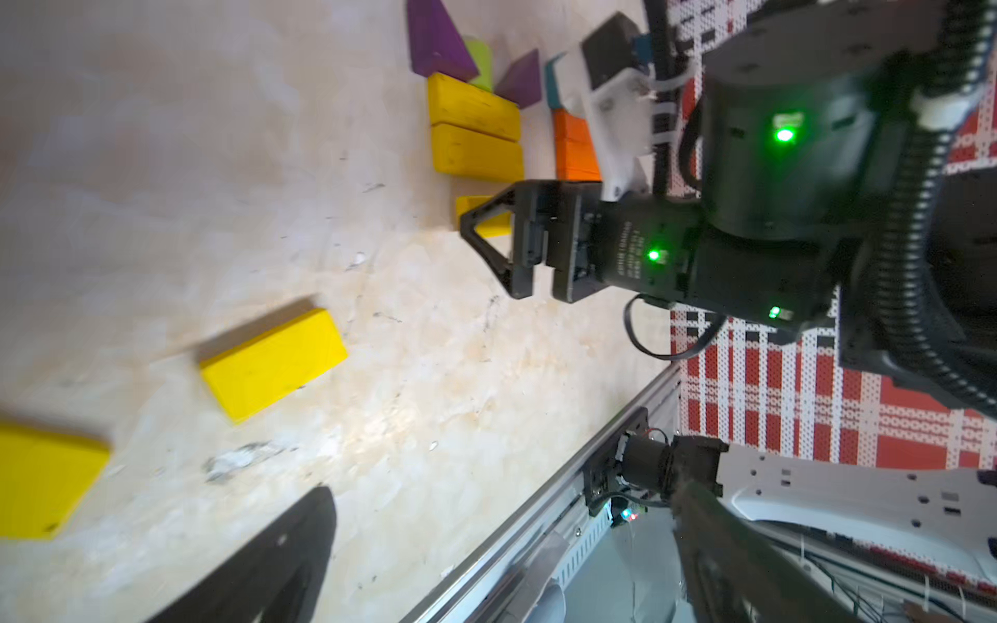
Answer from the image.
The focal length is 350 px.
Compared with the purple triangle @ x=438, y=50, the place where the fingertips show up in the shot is lower.
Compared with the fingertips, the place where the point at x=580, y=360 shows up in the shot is higher.
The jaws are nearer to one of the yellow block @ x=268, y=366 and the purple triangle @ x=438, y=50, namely the yellow block.
